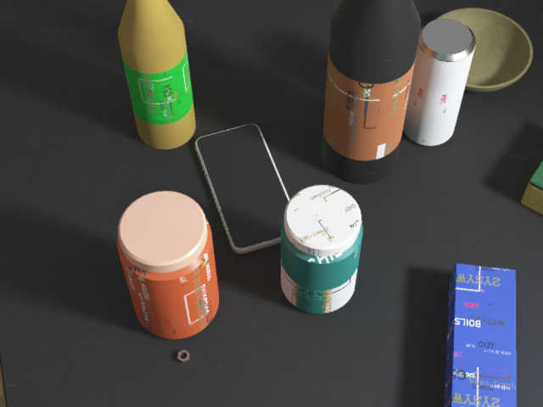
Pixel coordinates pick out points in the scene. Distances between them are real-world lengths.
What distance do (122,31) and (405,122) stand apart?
0.973ft

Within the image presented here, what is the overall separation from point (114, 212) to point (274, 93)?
21.5cm

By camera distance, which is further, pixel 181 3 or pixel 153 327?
pixel 181 3

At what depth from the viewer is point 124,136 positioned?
94.4 centimetres

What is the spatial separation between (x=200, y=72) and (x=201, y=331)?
306 mm

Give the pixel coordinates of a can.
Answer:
(438,80)

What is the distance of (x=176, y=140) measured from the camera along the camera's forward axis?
36.51 inches

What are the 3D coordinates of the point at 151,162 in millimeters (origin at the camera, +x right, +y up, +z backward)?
(-121, 41, -926)

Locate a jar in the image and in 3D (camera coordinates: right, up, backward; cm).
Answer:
(320,248), at (3.9, -3.6, -73.7)

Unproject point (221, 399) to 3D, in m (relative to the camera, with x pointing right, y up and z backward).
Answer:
(-0.042, -0.168, -0.787)

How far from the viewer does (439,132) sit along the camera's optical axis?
0.91m

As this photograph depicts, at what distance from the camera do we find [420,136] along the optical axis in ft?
3.02

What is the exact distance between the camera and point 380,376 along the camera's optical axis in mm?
798

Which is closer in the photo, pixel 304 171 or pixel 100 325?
pixel 100 325

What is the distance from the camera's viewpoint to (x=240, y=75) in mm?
989

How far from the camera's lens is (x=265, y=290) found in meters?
0.84

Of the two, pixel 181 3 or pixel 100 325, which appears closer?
pixel 100 325

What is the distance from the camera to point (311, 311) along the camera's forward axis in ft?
2.70

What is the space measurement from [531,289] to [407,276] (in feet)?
0.37
